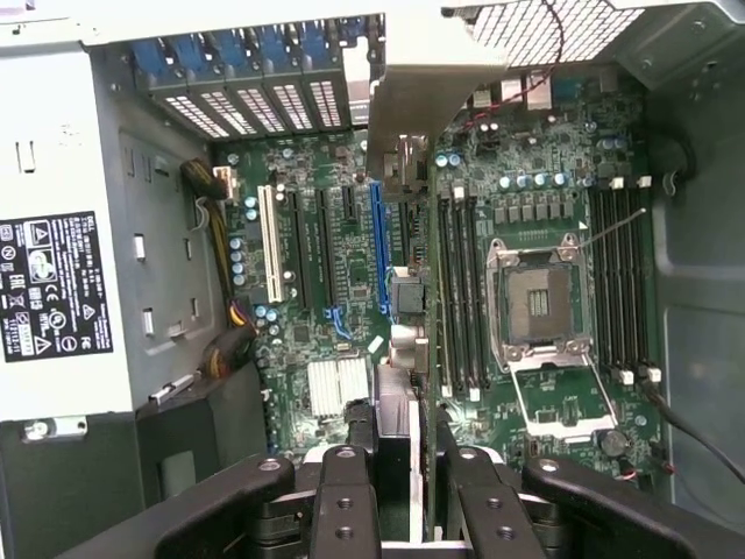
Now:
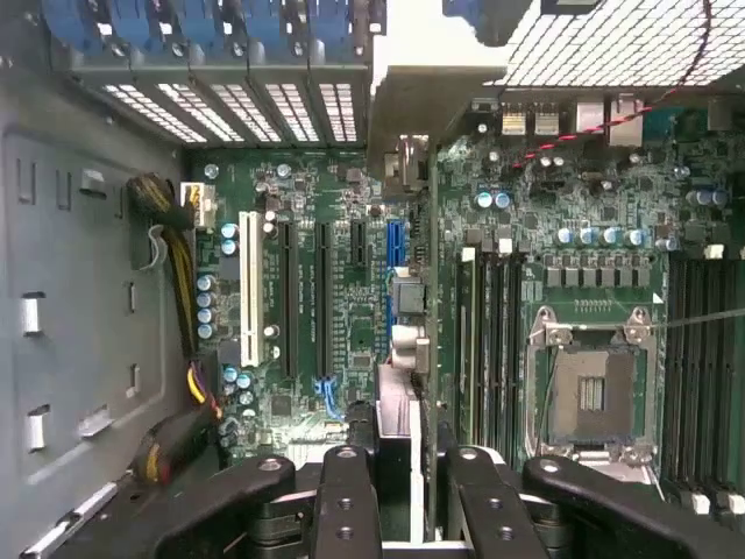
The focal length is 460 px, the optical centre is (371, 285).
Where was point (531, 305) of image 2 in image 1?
[485, 239]
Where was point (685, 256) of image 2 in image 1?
[598, 189]
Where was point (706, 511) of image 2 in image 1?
[631, 382]
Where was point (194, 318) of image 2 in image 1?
[230, 270]
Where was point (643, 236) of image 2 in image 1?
[565, 178]
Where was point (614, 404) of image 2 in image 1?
[556, 309]
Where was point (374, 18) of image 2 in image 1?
[342, 36]
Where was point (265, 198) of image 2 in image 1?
[275, 175]
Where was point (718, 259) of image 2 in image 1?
[621, 188]
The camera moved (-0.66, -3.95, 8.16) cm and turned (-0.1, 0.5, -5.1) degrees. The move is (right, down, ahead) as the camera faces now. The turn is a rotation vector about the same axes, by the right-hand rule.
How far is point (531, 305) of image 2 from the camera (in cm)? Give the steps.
In image 1: (485, 239)
Lens distortion: small
Without the rotation = (485, 239) rotated by (0.1, -0.5, 5.1) degrees = (484, 248)
Shift in y = 248 - 305 = -57 px
Pixels from centre = 248 - 285 = -37 px
Depth = (focal length * move down - pixels from centre * move ahead) / shift = (460 * (-3.95) - (-37) * 8.16) / (-57) = (-1817 - (-301.92)) / (-57) = -1515.08 / (-57) = 26.6 cm
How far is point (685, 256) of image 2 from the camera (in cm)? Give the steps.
In image 1: (598, 189)
Lens distortion: small
Without the rotation = (598, 189) rotated by (0.1, -0.5, 5.1) degrees = (601, 209)
Shift in x = 601 - 685 = -84 px
Pixels from centre = 601 - 371 = 230 px
Depth = (focal length * move right - pixels from centre * move ahead) / shift = (460 * (-0.66) - 230 * 8.16) / (-84) = (-303.6 - 1876.8) / (-84) = -2180.4 / (-84) = 26.0 cm
